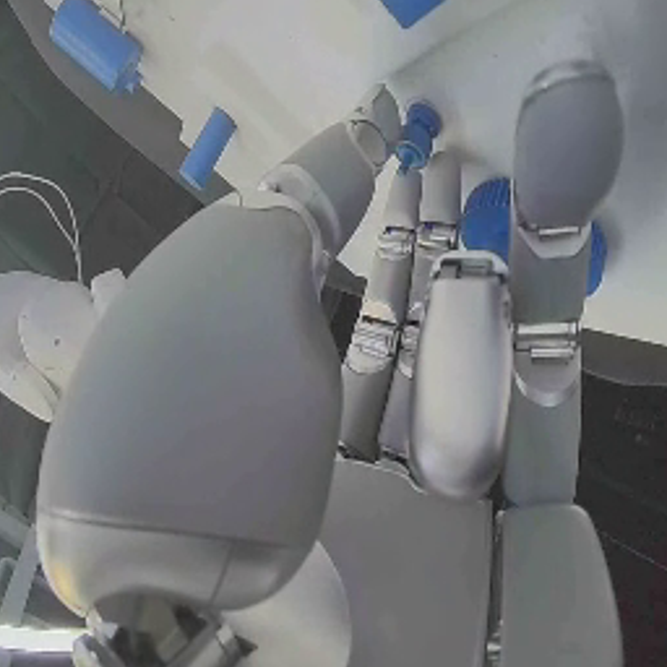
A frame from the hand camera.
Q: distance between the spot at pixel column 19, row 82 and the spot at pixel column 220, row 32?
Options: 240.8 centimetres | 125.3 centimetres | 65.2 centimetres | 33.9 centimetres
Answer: 125.3 centimetres
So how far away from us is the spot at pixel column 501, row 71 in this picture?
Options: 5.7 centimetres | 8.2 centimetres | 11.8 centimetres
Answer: 8.2 centimetres
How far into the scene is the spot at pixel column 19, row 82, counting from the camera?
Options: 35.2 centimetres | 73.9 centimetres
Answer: 73.9 centimetres
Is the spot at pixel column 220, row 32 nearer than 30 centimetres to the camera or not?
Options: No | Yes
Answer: Yes
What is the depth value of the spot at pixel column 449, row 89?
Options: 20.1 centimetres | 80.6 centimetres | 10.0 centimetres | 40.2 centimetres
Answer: 10.0 centimetres
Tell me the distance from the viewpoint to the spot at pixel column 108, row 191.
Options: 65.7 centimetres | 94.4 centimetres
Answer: 94.4 centimetres
